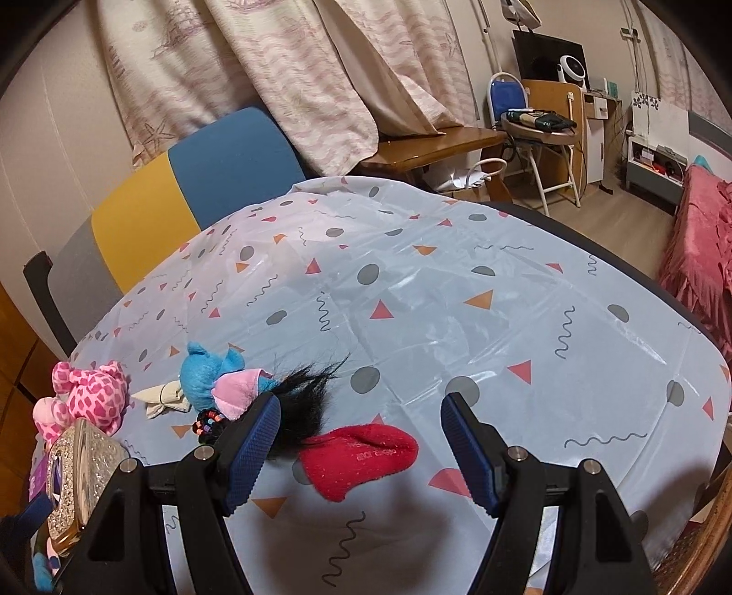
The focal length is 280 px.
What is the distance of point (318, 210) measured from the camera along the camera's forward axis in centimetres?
53.4

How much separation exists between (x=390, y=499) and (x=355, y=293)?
0.238 meters

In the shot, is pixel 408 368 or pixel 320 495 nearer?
pixel 320 495

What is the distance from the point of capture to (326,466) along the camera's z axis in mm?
184

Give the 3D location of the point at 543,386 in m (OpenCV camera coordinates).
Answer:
(0.161, 0.058, 0.203)

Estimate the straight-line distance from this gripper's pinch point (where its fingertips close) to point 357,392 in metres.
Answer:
0.136

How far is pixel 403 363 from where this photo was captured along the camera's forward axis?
26.8 cm

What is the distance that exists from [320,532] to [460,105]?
1427mm

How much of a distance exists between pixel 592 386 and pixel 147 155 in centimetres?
133.5

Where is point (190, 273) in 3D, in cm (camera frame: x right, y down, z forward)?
(-38.8, -10.7, 55.7)

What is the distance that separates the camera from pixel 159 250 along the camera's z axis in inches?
28.30

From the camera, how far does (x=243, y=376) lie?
0.262m

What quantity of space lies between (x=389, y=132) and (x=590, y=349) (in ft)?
3.352

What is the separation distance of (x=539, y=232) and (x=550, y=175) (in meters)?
1.500

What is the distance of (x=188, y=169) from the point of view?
670 mm

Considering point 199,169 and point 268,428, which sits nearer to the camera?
point 268,428

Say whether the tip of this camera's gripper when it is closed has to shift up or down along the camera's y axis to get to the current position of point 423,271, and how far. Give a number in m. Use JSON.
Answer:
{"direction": "up", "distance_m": 0.098}

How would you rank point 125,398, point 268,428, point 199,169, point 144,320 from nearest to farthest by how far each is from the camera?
point 268,428, point 125,398, point 144,320, point 199,169

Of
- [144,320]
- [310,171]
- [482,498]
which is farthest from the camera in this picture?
[310,171]

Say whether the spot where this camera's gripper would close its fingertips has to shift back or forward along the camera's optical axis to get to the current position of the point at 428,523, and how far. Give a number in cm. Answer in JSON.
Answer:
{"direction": "forward", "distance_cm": 3.0}

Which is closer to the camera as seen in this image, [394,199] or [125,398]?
[125,398]

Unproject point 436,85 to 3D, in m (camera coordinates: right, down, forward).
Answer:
(0.325, -0.989, 0.842)

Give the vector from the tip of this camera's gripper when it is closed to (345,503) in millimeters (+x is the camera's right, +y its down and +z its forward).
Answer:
(-12, 108, 58)

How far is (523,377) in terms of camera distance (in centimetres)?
21.7

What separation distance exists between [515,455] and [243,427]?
92 millimetres

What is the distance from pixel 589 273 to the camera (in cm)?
26.5

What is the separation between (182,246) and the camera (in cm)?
68.2
